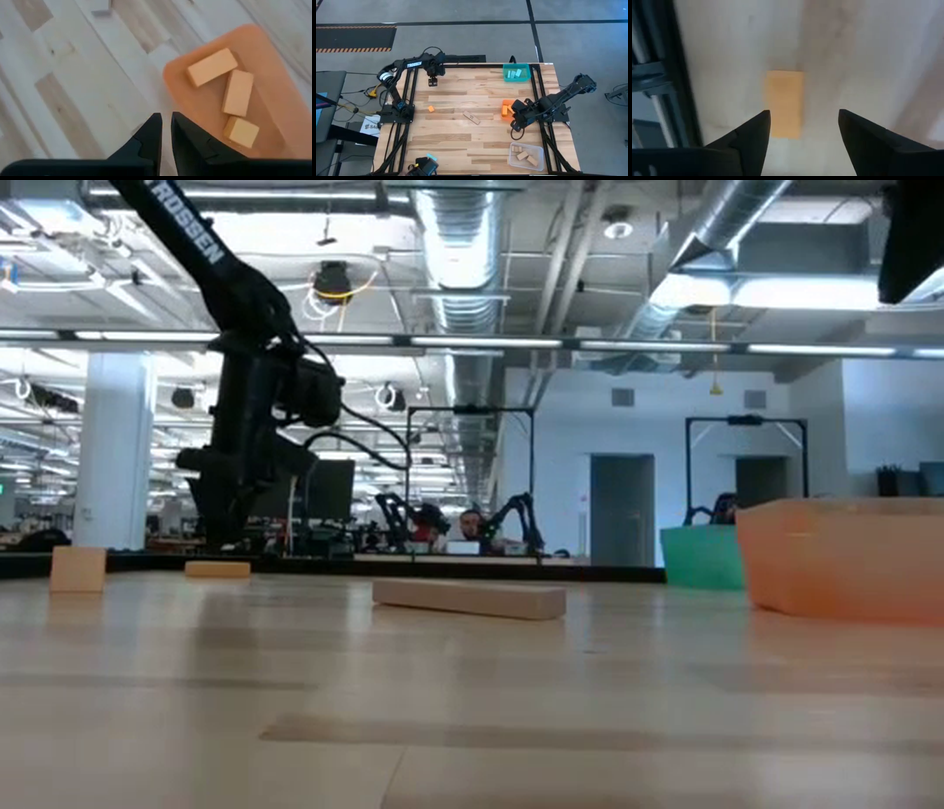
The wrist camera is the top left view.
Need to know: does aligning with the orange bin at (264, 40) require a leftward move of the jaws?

no

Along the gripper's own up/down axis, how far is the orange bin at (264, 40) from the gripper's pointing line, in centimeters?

up 2.5 centimetres

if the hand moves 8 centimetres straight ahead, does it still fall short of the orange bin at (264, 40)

yes

